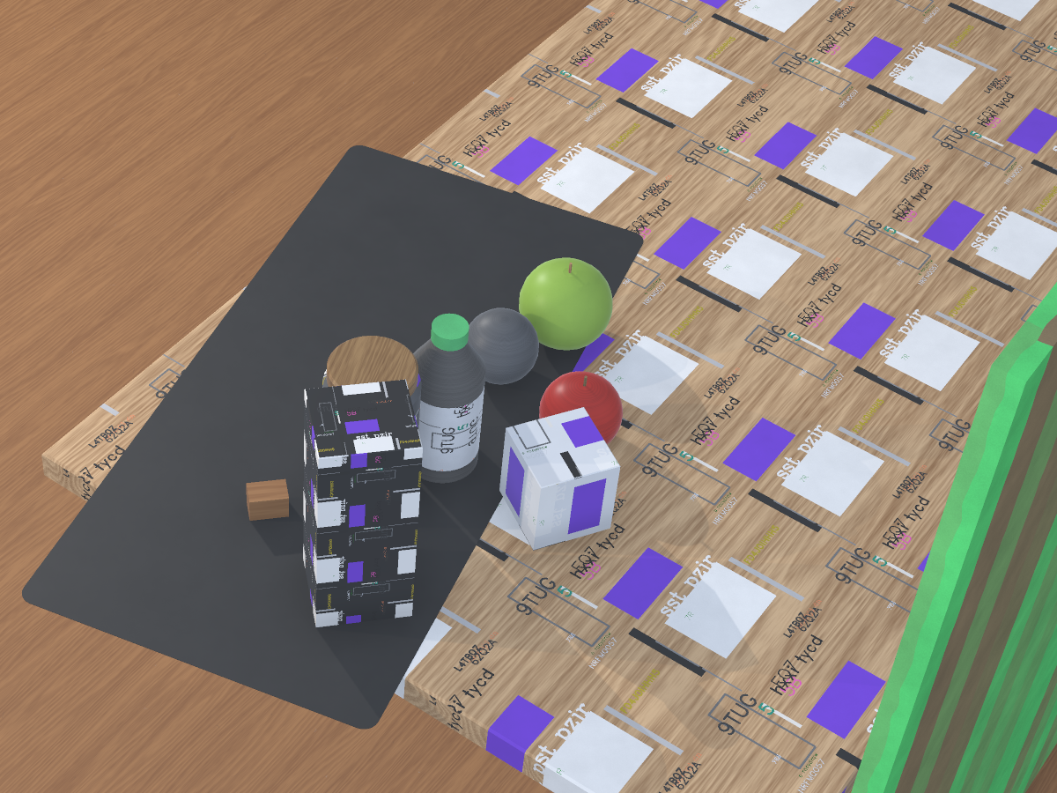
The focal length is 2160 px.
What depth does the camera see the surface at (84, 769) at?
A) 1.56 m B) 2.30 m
B
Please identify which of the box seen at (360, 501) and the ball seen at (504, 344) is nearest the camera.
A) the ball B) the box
B
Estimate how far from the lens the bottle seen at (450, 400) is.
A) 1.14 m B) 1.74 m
B
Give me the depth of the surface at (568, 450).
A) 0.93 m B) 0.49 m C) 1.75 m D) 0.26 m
C
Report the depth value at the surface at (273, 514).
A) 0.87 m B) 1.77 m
B
